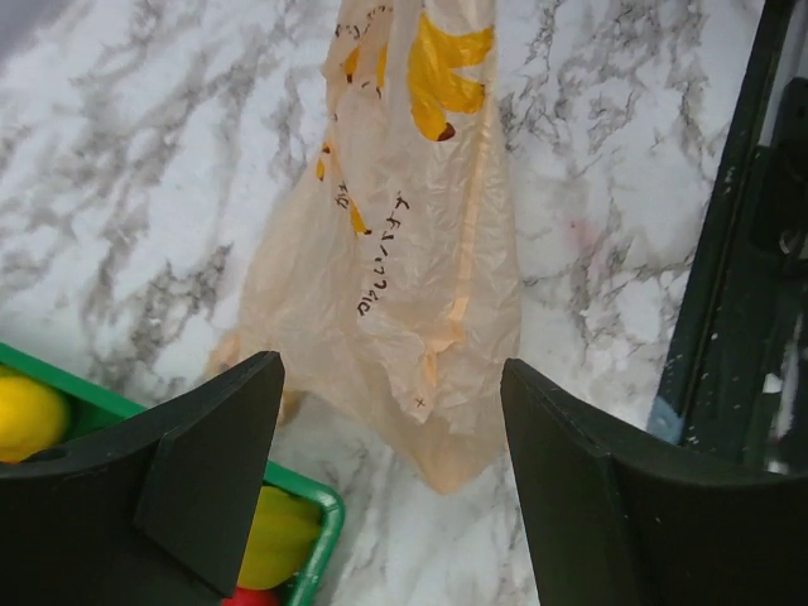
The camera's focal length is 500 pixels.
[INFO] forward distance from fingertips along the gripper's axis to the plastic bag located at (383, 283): 7.5 cm
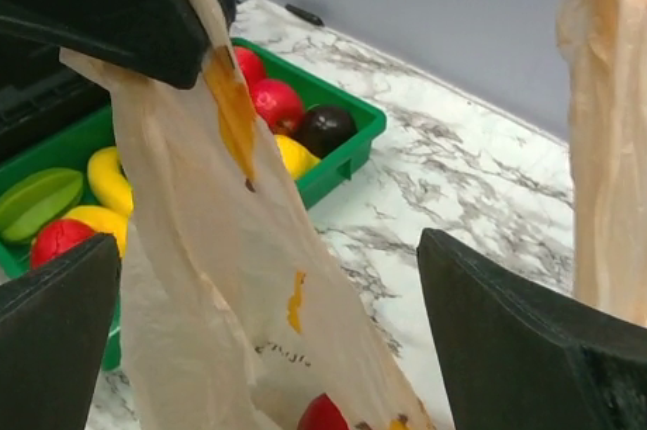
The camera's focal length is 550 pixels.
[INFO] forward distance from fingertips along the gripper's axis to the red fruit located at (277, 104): 34.9 cm
